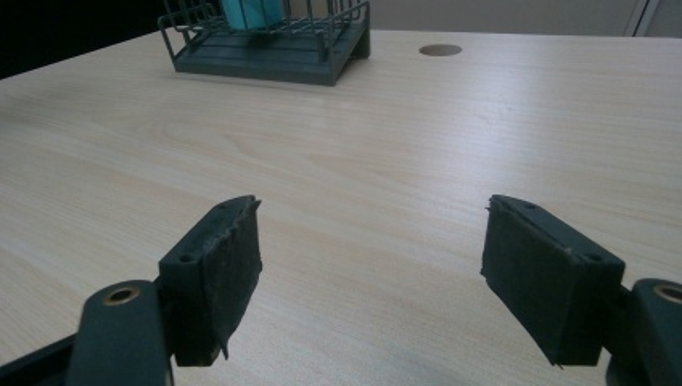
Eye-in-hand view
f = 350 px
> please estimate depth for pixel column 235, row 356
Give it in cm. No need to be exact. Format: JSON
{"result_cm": 15}
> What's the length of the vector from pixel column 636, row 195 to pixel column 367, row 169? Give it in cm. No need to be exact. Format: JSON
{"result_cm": 17}
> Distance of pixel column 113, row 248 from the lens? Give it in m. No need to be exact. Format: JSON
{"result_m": 0.21}
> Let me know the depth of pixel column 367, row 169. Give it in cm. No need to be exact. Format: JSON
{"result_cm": 25}
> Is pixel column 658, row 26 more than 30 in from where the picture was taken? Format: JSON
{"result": true}
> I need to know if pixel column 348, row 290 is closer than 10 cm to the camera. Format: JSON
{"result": false}
